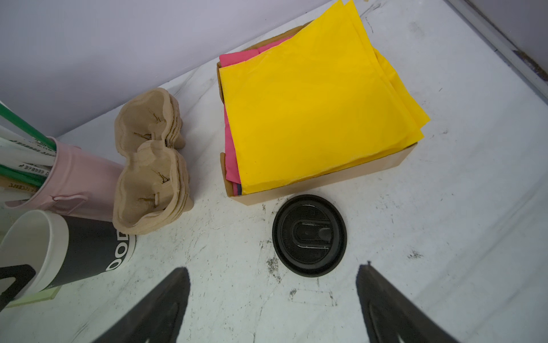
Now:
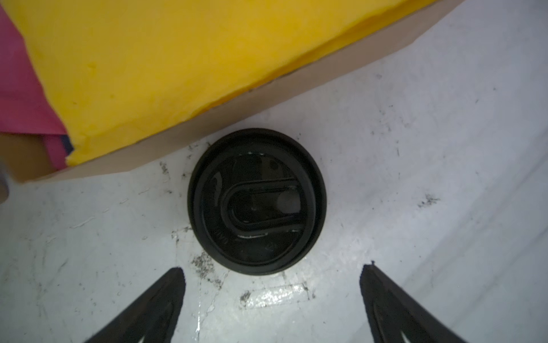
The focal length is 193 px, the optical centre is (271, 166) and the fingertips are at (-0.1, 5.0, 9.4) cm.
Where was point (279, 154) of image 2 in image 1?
[322, 208]
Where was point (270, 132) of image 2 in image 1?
[319, 197]
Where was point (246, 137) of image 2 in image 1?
[307, 198]
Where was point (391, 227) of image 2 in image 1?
[389, 268]
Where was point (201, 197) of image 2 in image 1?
[282, 222]
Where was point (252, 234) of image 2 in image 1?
[304, 245]
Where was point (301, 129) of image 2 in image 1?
[336, 199]
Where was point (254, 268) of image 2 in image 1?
[302, 266]
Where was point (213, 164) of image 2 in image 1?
[289, 208]
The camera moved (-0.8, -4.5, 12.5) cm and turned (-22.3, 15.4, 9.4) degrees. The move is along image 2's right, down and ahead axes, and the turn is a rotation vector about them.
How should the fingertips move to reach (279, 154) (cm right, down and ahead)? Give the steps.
Match in image 1: (322, 208)
Lens distortion: small, but non-square pixels can throw off triangulation
Depth by eye ≈ 11.1 cm
Right of the camera = (x - centre x) × depth / focal length = (279 - 271) × 11.1 / 193 = 0.5 cm
Down from the camera = (y - centre y) × depth / focal length = (154 - 166) × 11.1 / 193 = -0.7 cm
From the fingertips = (right, down, depth) - fingertips = (0.5, -0.7, 11.1) - (-0.1, 5.0, 9.4) = (0.6, -5.7, 1.7) cm
Is that point where the fingertips would close? no
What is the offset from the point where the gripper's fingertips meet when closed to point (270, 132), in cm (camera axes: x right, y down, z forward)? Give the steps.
Match in image 1: (319, 197)
Lens distortion: small, but non-square pixels can throw off triangulation
Depth by eye ≈ 11.9 cm
Right of the camera = (x - centre x) × depth / focal length = (270 - 271) × 11.9 / 193 = -0.1 cm
Down from the camera = (y - centre y) × depth / focal length = (132 - 166) × 11.9 / 193 = -2.1 cm
From the fingertips = (right, down, depth) - fingertips = (-0.1, -2.1, 11.9) - (-0.1, 5.0, 9.4) = (0.0, -7.1, 2.5) cm
Is that point where the fingertips would close? no
